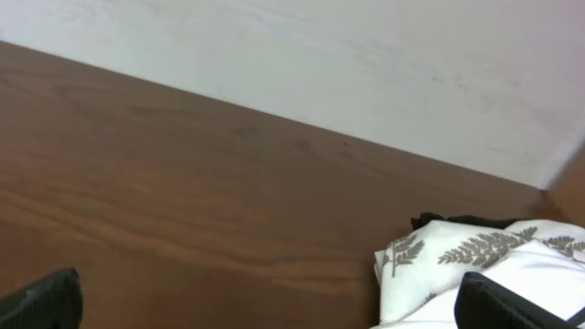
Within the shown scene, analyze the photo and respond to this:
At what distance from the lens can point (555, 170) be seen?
69.7 cm

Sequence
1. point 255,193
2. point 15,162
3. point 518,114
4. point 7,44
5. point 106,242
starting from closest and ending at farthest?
point 106,242 → point 15,162 → point 255,193 → point 7,44 → point 518,114

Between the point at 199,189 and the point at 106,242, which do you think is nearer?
the point at 106,242

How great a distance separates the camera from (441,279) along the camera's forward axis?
292mm

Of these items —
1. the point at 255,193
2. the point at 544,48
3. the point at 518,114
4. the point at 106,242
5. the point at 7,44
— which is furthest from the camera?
the point at 518,114

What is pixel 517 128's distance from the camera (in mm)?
651

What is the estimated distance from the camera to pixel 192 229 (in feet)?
1.132

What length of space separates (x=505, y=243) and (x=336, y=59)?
0.363 metres

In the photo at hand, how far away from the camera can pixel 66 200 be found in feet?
1.062

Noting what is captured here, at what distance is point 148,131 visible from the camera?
0.462 metres

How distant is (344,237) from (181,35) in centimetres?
37.4

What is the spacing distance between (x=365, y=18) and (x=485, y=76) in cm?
21.3

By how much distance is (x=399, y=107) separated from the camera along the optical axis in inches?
24.58

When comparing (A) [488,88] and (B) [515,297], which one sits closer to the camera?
(B) [515,297]

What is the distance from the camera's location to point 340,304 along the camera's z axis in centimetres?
32.9

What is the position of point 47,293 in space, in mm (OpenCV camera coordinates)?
(-53, 28, 79)

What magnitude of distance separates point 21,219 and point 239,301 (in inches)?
7.36

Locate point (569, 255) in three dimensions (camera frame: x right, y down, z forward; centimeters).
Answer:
(21.4, 7.0, 30.8)

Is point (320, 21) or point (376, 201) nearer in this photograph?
point (376, 201)

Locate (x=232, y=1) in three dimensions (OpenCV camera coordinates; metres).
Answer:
(-0.086, -0.230, 0.531)

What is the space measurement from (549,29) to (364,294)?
49.1cm

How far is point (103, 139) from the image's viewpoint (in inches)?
16.45

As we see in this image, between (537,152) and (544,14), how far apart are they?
23.2 cm
